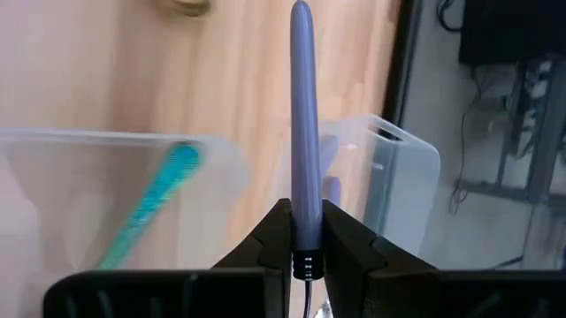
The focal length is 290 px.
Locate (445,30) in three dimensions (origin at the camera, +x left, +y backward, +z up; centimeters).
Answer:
(-109.5, -189.5, 87.6)

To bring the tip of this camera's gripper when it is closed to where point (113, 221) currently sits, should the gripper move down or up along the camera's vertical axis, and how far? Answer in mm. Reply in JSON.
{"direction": "down", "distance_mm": 21}

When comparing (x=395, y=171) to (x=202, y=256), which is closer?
(x=202, y=256)

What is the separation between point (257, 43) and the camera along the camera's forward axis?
0.23 m

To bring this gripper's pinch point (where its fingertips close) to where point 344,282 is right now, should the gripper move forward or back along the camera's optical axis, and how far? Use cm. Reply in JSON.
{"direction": "back", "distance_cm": 3.3}

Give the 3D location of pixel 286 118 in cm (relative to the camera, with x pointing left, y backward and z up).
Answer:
(-0.5, -26.0, 3.9)

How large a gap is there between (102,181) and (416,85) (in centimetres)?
33.3

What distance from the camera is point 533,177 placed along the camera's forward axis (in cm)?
226.8

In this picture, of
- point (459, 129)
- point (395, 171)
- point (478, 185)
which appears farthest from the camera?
point (478, 185)

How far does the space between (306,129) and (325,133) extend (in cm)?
19.6

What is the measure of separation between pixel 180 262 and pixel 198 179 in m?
0.07

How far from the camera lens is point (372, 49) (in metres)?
0.31

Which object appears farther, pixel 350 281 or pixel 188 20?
pixel 188 20

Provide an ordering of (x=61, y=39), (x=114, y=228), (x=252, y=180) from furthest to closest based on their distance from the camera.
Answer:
(x=252, y=180) > (x=114, y=228) > (x=61, y=39)

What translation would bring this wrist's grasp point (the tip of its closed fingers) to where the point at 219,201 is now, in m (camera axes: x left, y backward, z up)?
(0.060, -0.124, -0.014)

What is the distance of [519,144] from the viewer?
2.29 m

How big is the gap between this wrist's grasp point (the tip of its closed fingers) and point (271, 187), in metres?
0.15

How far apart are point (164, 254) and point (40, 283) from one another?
71mm

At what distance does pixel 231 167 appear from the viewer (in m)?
0.23

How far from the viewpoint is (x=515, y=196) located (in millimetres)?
2534

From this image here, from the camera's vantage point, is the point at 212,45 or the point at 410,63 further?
the point at 410,63

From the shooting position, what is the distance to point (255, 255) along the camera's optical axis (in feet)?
0.21

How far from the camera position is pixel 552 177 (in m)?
2.19

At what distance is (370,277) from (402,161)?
27.3cm

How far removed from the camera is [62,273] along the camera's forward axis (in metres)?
0.18

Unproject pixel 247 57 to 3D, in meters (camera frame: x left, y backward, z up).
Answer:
(0.027, -0.229, 0.083)

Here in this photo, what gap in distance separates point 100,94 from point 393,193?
0.29 metres
